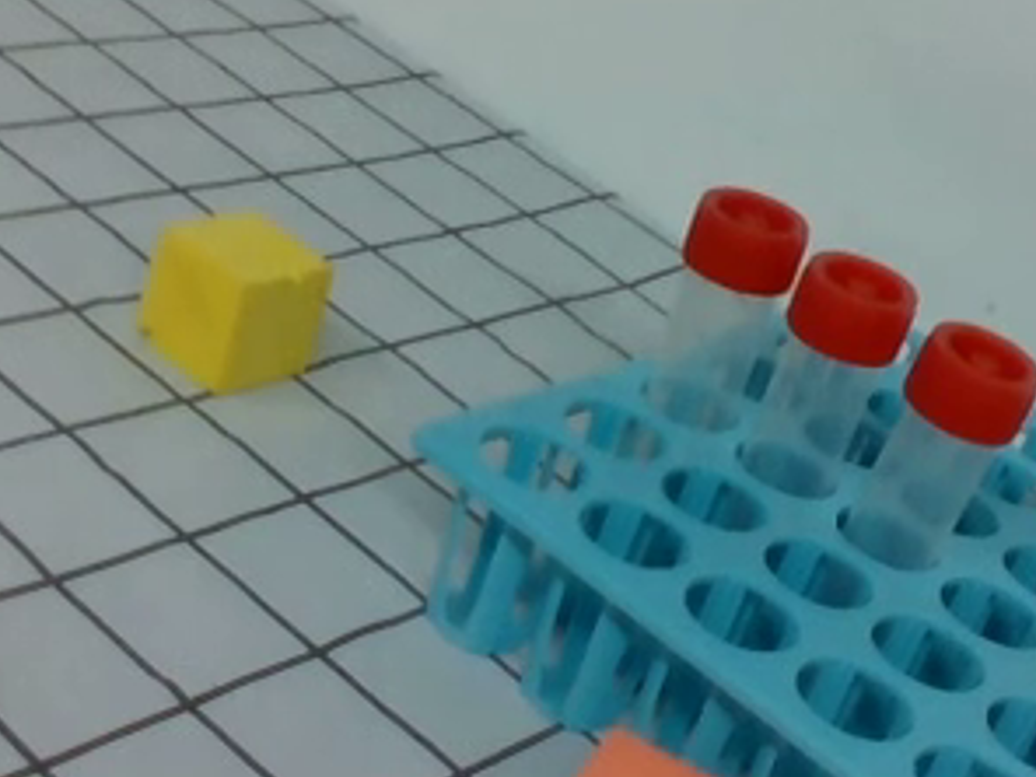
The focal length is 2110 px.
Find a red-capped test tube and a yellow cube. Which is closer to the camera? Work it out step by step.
Red-capped test tube: pixel (974, 383), depth ~ 48.3 cm
Yellow cube: pixel (236, 288), depth ~ 54.5 cm
Depths: 48.3 < 54.5
Answer: red-capped test tube
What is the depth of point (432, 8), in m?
0.80
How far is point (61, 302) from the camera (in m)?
0.58
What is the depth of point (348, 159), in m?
0.71
